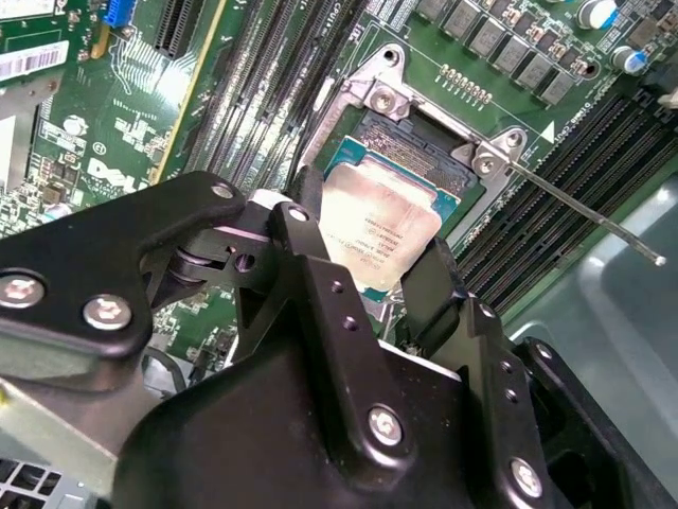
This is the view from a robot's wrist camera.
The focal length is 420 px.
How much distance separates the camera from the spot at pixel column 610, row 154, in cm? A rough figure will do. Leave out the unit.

16

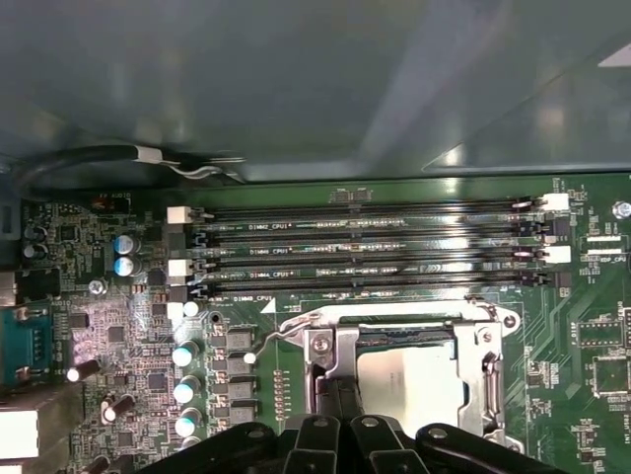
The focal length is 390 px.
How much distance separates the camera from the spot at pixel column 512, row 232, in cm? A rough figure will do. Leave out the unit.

17

